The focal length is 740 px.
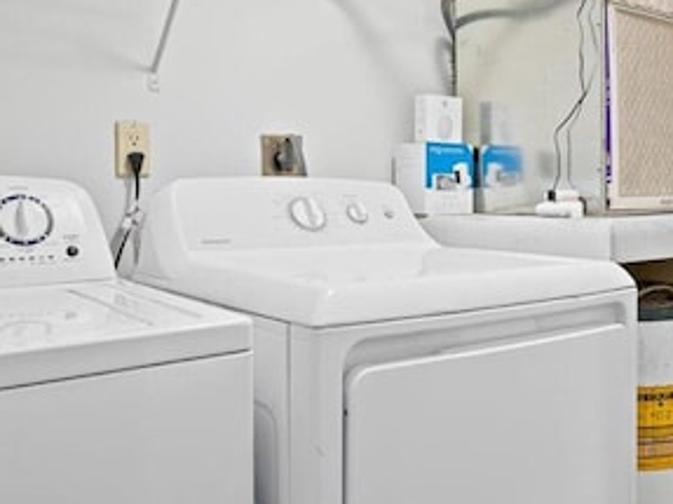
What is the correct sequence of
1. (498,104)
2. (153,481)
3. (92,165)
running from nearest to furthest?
1. (153,481)
2. (92,165)
3. (498,104)

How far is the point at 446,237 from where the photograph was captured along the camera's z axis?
1905 mm

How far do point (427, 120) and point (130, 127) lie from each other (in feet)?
2.59

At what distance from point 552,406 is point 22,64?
123 cm

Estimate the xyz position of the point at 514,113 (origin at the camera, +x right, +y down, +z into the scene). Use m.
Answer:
(0.49, -0.38, 1.98)

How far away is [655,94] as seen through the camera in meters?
1.85

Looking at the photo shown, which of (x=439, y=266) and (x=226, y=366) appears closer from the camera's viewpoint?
(x=226, y=366)

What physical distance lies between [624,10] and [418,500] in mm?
1315

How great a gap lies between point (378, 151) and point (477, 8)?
51 cm

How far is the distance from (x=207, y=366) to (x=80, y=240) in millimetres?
556

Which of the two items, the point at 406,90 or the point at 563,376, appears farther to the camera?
the point at 406,90

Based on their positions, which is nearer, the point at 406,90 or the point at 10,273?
the point at 10,273

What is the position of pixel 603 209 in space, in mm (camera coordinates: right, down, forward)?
(650, -104, 1749)

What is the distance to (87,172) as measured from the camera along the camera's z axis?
1.61m

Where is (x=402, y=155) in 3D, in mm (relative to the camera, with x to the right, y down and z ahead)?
(184, -267, 2015)

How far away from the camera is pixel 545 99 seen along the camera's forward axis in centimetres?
189

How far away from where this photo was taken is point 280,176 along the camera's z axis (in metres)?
1.75

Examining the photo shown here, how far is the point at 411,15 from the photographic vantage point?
2.11 metres

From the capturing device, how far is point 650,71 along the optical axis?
184 centimetres

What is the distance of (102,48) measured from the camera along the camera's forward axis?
1.62 meters

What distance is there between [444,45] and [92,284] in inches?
51.9

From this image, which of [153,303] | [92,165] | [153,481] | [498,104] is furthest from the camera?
[498,104]

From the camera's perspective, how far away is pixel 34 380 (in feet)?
2.81
